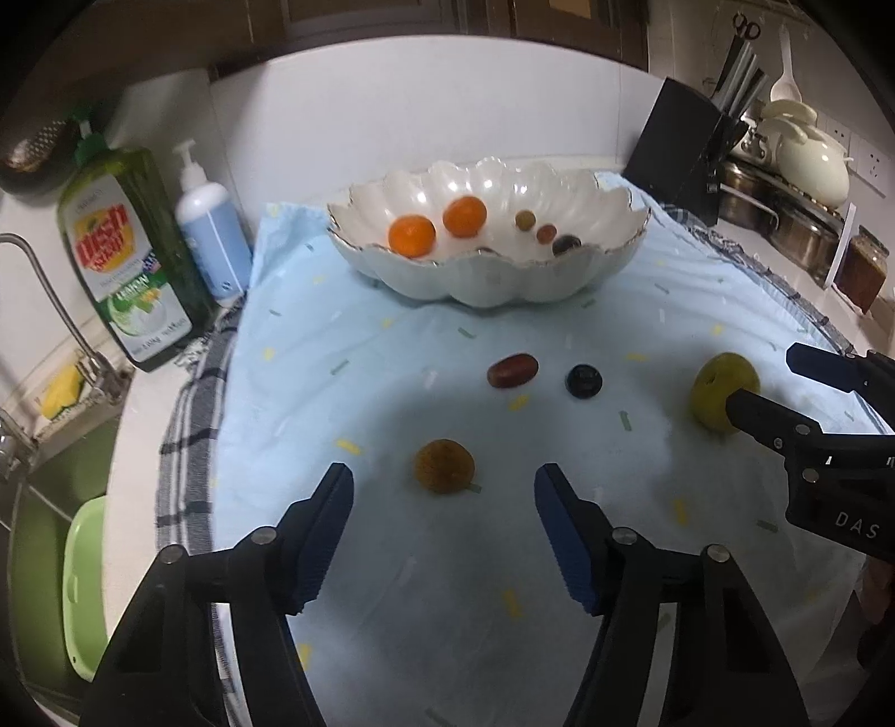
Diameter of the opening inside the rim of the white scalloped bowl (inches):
10.7
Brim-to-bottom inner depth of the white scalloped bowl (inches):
2.4
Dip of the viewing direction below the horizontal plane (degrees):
45
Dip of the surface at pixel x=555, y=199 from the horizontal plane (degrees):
47
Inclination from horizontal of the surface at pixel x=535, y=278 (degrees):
65
